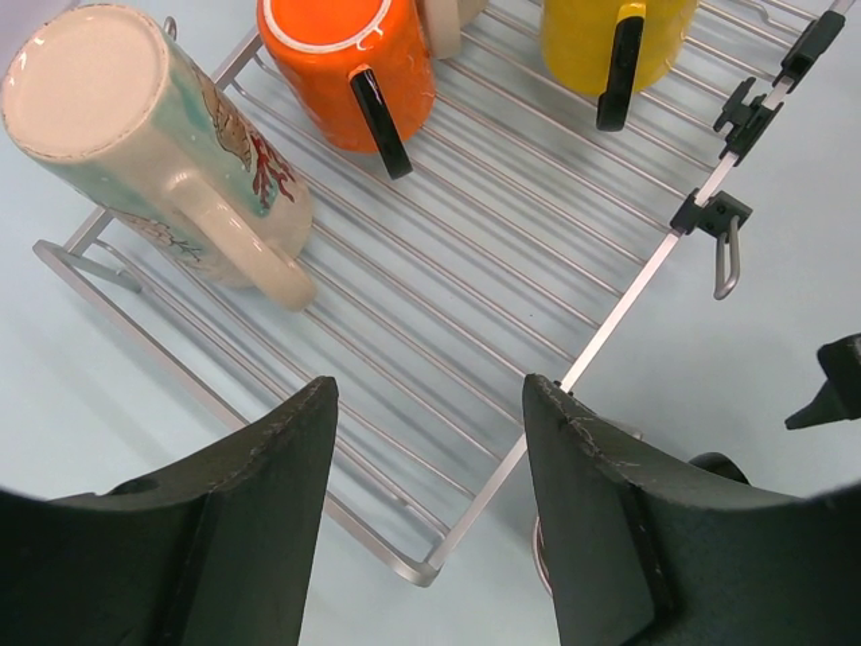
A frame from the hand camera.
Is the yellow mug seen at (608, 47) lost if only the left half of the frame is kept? yes
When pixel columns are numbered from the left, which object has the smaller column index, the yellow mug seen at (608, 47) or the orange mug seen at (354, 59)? the orange mug
